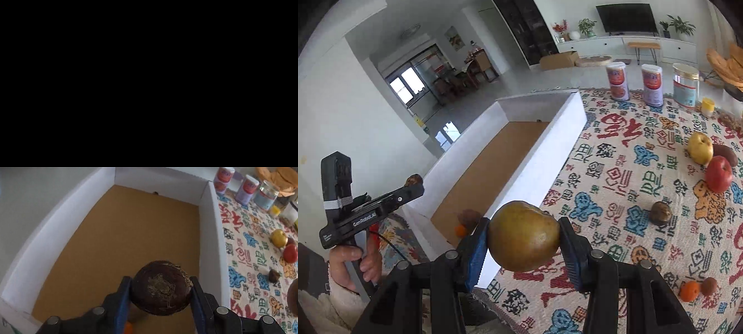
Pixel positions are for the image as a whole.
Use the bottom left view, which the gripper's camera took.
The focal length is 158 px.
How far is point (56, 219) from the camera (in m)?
0.237
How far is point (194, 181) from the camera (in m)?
0.429
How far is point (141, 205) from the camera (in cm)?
43.2
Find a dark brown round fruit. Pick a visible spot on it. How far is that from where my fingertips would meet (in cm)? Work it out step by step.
Where the fingertips would meet: at (158, 280), depth ~ 13.1 cm
Dark brown round fruit: at (161, 288), depth ~ 10.1 cm
Ahead = object depth - fingertip depth = 10.1 - 13.1 = -3.0 cm
Right of the fingertips ~ 0.2 cm
Down from the fingertips ~ -0.3 cm
Straight-line distance = sqrt(ahead**2 + right**2 + down**2) = sqrt((-3.0)**2 + 0.2**2 + (-0.3)**2) = 3.0 cm
